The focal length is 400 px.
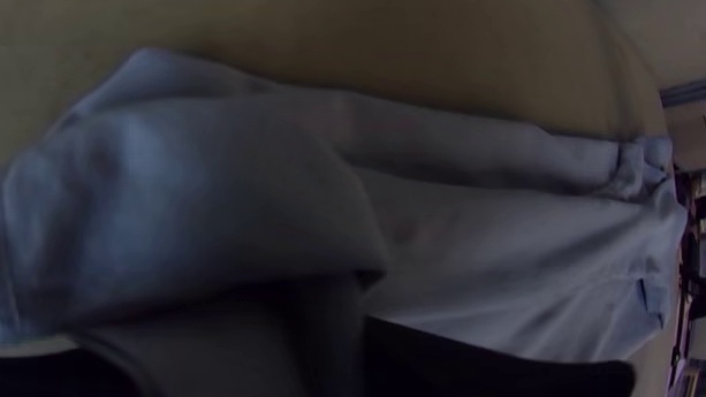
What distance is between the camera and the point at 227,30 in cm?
11.9

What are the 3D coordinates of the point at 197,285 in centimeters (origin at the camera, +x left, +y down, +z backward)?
(3.6, 2.1, -8.7)

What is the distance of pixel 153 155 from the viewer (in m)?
0.088

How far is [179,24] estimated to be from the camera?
110 millimetres

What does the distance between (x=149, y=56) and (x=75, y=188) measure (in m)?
0.045

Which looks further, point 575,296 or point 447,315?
point 575,296

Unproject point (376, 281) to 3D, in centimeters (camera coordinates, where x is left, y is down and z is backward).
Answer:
(-0.8, 2.7, -12.8)

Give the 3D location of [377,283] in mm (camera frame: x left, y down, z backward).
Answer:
(-8, 28, -129)

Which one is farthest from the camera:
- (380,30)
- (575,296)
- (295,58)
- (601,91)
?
(601,91)

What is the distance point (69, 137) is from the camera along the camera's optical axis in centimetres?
8.2

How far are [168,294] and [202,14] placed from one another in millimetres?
90

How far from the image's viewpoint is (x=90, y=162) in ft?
0.268

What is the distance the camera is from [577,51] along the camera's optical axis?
0.982ft

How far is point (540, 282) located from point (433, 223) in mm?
83

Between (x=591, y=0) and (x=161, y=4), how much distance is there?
0.491 meters

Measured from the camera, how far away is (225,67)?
111 millimetres

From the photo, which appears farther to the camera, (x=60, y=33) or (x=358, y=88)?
(x=358, y=88)

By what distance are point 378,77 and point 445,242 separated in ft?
0.224

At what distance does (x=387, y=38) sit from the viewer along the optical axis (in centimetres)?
16.0

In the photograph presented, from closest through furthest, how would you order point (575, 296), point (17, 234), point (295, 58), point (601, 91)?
point (17, 234) < point (295, 58) < point (575, 296) < point (601, 91)

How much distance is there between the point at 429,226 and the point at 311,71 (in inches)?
2.71

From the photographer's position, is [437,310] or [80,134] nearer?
[80,134]

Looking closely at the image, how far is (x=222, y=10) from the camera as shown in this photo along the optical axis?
4.68 inches
